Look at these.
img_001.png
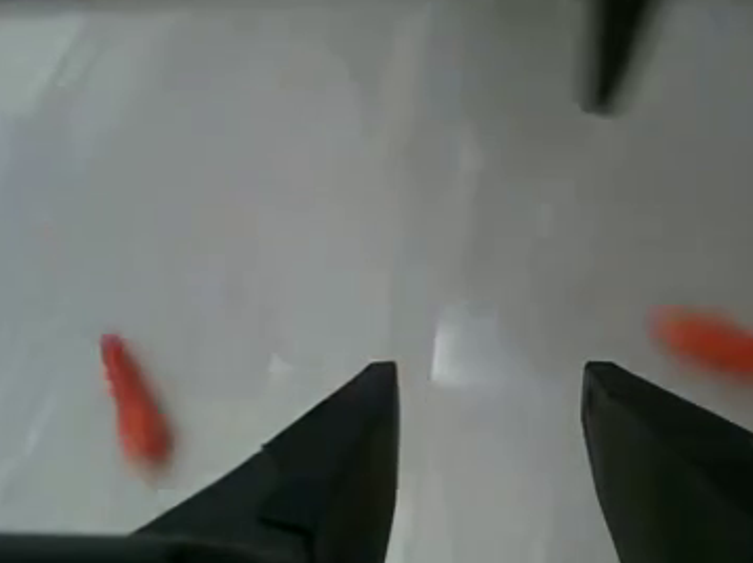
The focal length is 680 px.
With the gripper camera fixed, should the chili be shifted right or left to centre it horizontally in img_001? right
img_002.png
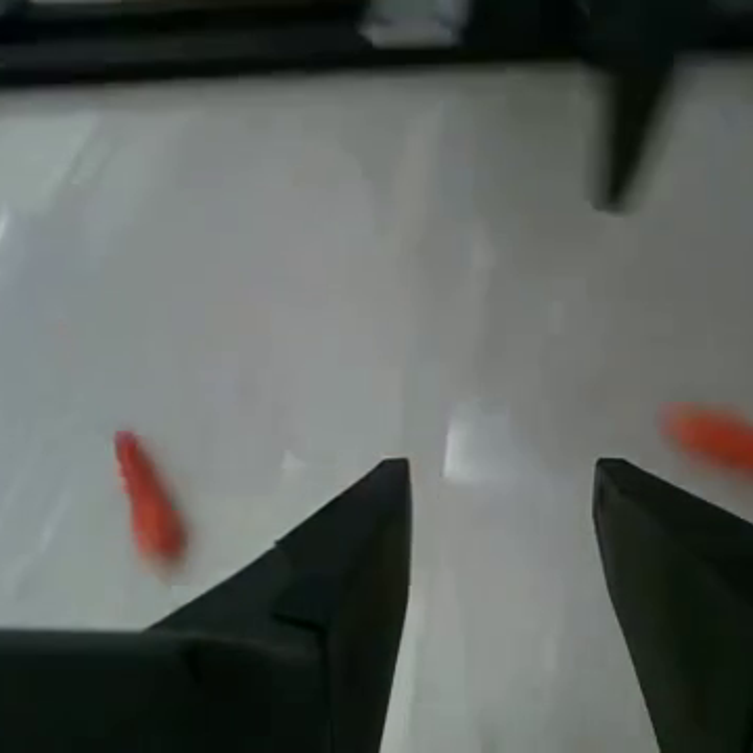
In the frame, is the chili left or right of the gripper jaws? left
